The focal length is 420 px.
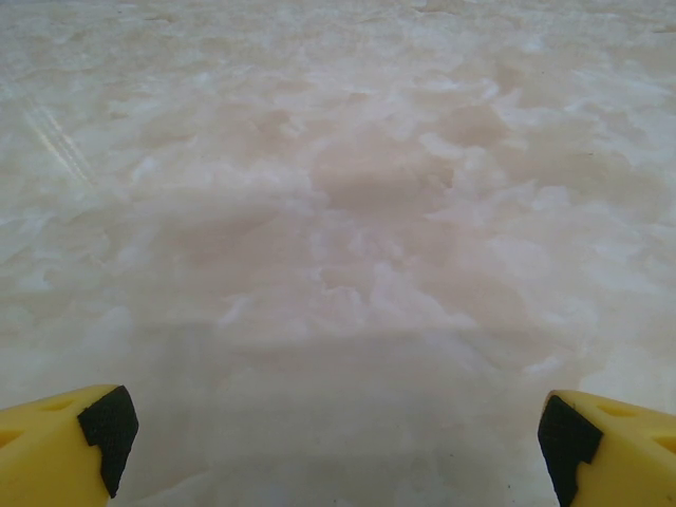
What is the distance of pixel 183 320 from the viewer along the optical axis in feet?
0.545

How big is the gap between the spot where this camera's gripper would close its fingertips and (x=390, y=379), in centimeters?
5.9

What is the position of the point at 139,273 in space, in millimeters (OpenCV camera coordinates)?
(-84, 7, 181)

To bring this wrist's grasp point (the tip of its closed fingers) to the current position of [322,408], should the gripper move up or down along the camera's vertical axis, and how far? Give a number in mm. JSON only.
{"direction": "down", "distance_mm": 18}

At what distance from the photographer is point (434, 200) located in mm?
197

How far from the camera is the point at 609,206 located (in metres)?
0.189

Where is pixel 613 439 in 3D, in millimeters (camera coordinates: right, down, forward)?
(49, 31, 71)

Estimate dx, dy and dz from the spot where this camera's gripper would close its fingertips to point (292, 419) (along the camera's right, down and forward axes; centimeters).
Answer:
(-1.4, 2.1, 4.8)

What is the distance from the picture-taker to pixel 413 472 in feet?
0.427

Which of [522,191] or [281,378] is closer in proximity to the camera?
[281,378]

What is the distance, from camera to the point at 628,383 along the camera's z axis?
0.143 metres

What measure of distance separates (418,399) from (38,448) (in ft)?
0.364

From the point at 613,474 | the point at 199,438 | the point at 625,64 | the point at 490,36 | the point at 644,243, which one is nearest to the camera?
the point at 613,474

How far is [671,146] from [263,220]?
0.210m

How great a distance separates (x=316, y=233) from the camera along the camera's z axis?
0.619 feet

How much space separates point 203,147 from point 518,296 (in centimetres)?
17.6

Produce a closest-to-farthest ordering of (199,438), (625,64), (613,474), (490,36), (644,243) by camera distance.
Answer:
1. (613,474)
2. (199,438)
3. (644,243)
4. (625,64)
5. (490,36)

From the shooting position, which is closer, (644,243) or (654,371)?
(654,371)

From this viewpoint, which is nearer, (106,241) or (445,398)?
(445,398)

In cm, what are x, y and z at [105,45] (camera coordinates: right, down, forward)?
(-16.7, -15.6, 30.3)

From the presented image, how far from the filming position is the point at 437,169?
20.9 cm

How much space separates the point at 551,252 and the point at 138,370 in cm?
17.3

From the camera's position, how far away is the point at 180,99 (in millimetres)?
257

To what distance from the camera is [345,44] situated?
286 mm

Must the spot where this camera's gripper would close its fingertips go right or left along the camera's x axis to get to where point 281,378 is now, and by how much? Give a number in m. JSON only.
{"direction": "left", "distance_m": 0.019}

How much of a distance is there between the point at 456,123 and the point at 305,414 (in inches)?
6.84

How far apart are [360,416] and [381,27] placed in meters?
0.270
